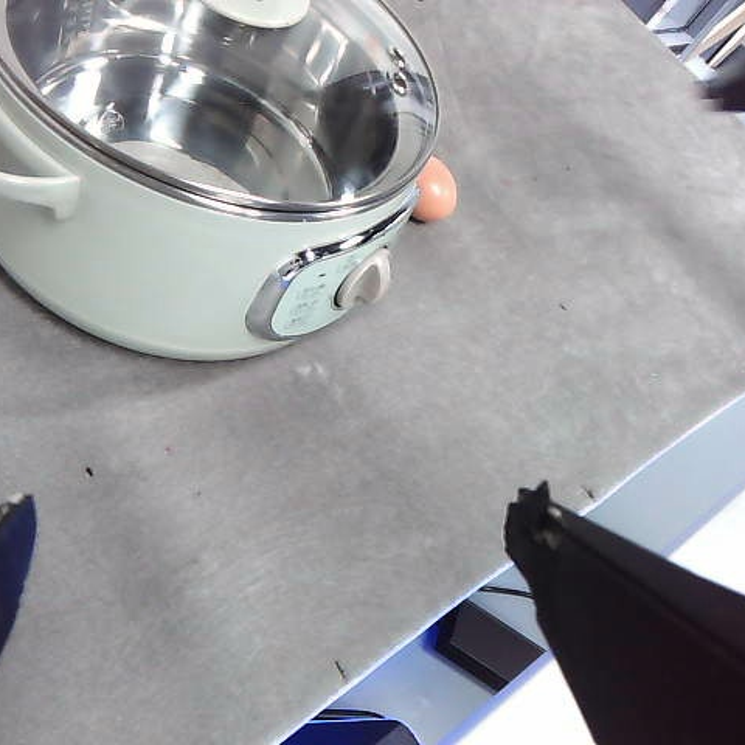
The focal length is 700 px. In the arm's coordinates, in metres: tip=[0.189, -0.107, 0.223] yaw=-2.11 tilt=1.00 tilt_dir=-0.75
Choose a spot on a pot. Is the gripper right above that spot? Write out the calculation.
Pot: pixel (131, 218)
Spot straight below the gripper: (119, 713)
Error right in the picture ≈ -0.031 m
Error up in the picture ≈ 0.175 m
Picture right, in the arm's axes = (cos(yaw), sin(yaw)) = (cos(-2.11), sin(-2.11)) = (-0.513, -0.858)
Picture up, in the arm's axes = (-sin(yaw), cos(yaw)) = (0.858, -0.513)
Move = error right × picture right + error up × picture up = -0.031 × (-0.513, -0.858) + 0.175 × (0.858, -0.513) = (0.166, -0.063) m
Target = tip + move = (0.189, -0.107) + (0.166, -0.063) = (0.355, -0.170) m
Distance to move = √(0.166² + (-0.063)²) = 0.178 m
Lined up (within 0.02 m)? 0.178 ≥ 0.02, so no
